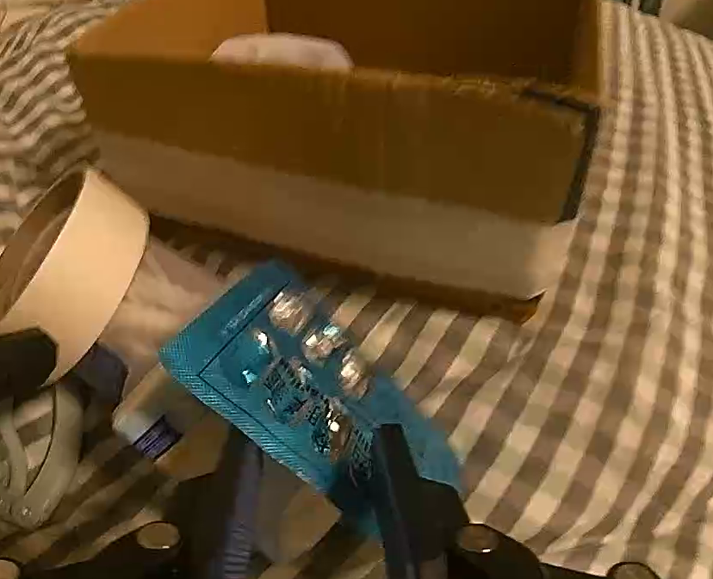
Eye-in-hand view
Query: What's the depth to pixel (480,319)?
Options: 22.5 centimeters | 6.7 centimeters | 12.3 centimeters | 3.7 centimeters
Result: 22.5 centimeters
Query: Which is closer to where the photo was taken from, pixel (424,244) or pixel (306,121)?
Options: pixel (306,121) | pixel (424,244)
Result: pixel (306,121)
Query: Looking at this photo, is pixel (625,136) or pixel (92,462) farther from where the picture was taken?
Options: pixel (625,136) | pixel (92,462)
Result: pixel (625,136)
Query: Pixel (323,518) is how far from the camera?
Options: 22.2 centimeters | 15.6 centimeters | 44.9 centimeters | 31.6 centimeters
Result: 15.6 centimeters
